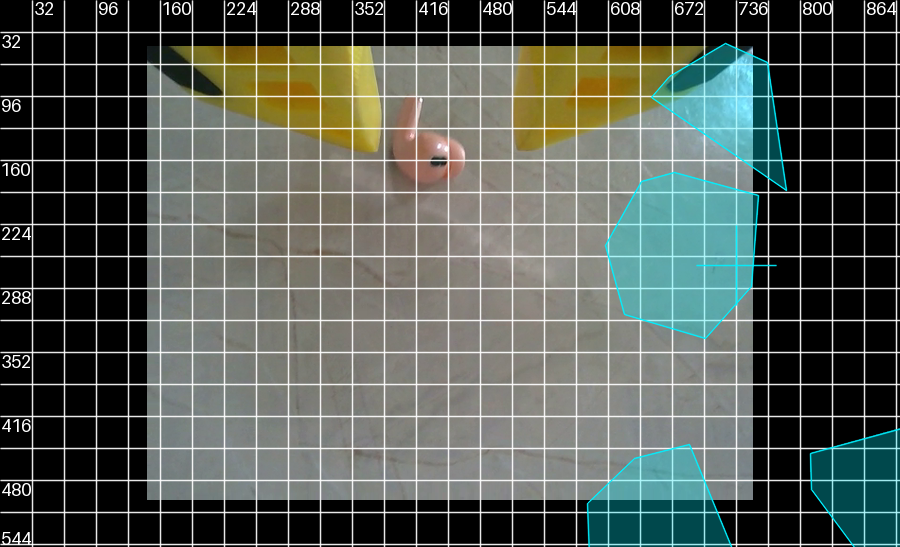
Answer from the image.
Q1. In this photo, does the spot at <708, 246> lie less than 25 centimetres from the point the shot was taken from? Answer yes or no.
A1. yes

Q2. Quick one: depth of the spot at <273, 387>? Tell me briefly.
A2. Roughly 9.2 centimetres.

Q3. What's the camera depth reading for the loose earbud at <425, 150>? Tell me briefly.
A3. Roughly 11.8 centimetres.

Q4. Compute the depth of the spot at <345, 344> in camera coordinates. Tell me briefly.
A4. Around 10.0 centimetres.

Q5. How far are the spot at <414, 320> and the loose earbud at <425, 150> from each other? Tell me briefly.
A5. I get 5.4 centimetres.

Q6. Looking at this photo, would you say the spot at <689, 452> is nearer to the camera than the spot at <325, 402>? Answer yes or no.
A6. no

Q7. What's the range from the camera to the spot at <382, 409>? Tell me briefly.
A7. Somewhere near 9.9 centimetres.

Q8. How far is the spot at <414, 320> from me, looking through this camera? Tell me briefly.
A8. It's about 10.8 centimetres away.

